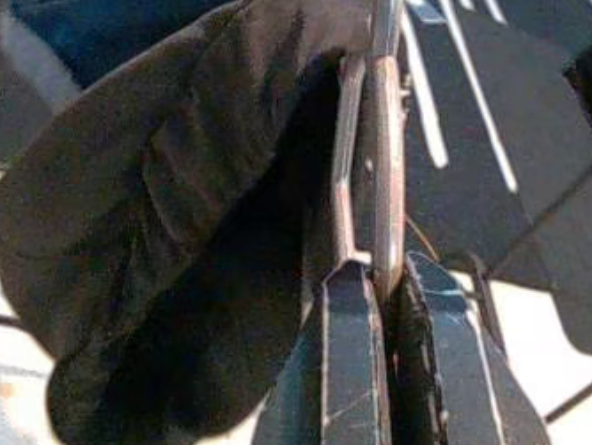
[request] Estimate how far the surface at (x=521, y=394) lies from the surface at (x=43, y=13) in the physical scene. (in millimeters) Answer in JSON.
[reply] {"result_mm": 390}
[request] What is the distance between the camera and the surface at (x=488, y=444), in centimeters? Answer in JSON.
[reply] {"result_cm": 6.9}
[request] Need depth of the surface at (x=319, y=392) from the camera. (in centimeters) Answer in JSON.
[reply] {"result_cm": 7.5}
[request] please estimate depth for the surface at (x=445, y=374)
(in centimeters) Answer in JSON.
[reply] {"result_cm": 7.5}
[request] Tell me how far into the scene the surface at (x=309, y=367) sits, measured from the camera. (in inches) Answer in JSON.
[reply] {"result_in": 3.1}
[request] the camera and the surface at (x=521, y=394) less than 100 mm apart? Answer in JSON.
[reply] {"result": true}
